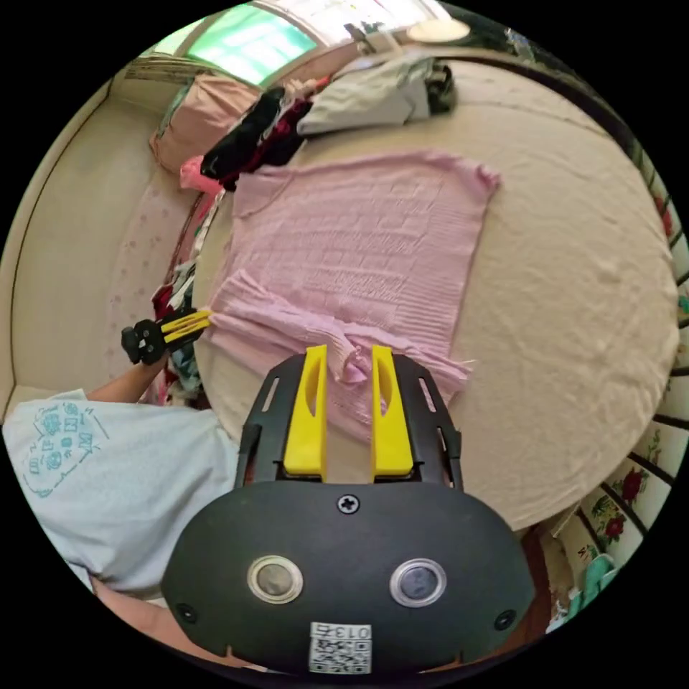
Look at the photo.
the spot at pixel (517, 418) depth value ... 139 mm
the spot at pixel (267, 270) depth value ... 323 mm
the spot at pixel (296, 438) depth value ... 67 mm
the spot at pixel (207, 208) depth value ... 1126 mm
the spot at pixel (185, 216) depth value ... 1417 mm
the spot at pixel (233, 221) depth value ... 456 mm
